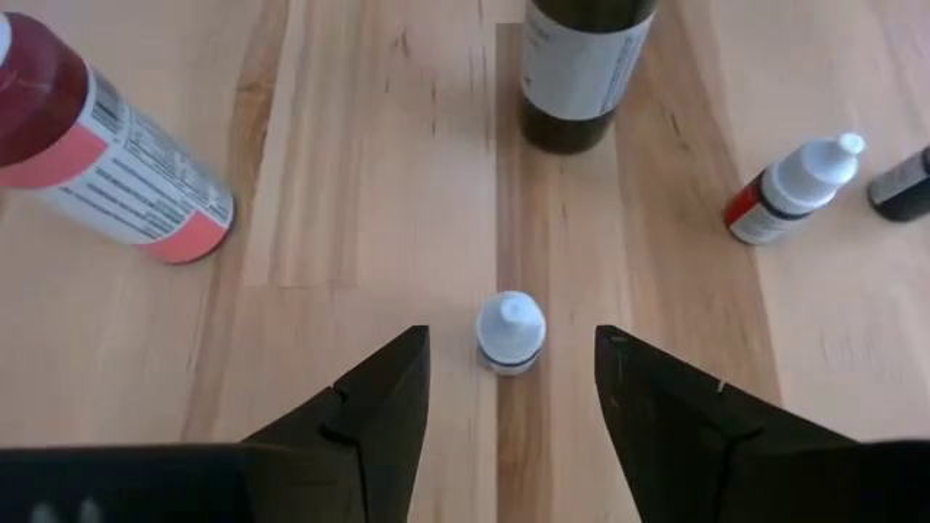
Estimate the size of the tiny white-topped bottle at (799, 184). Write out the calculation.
Real size: about 4.6 cm
Endpoints: (730, 230), (864, 141)
Size in pixels = sqrt((864 - 730)^2 + (230 - 141)^2) = 161 px
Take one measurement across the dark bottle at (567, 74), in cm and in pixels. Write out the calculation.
Real size: about 3.2 cm
Endpoints: (522, 73), (628, 77)
Size in pixels = sqrt((628 - 522)^2 + (77 - 73)^2) = 106 px
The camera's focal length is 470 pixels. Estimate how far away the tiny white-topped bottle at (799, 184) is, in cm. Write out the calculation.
Depth = focal length * real size / size in pixels = 470 * 4.6 / 161 = 13.4 cm
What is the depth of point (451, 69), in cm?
18.6
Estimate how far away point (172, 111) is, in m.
0.184
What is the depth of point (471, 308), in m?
0.155
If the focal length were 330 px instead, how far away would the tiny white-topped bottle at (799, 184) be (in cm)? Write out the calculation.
Depth = focal length * real size / size in pixels = 330 * 4.6 / 161 = 9.4 cm
